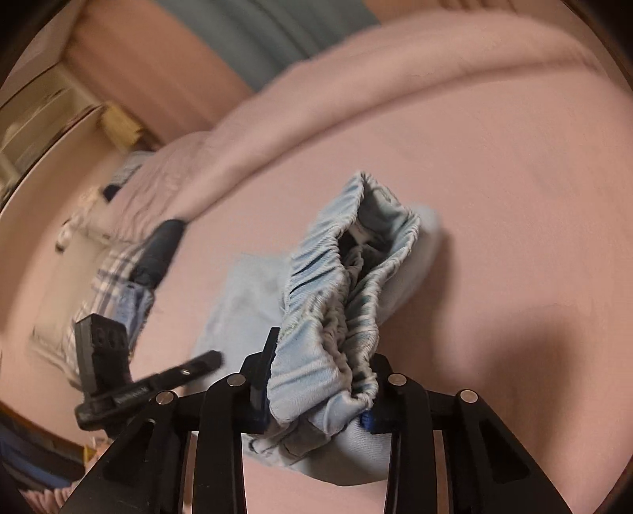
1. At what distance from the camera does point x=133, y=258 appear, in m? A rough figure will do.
0.79 m from the camera.
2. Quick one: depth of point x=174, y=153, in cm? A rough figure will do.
The camera is 107 cm from point x=174, y=153.
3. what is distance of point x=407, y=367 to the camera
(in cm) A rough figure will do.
It's roughly 14 cm from the lens.
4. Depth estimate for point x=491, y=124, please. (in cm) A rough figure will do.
Point x=491, y=124 sits about 19 cm away.
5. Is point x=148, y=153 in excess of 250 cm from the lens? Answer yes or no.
no
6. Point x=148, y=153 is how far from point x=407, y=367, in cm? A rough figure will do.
I get 187 cm.
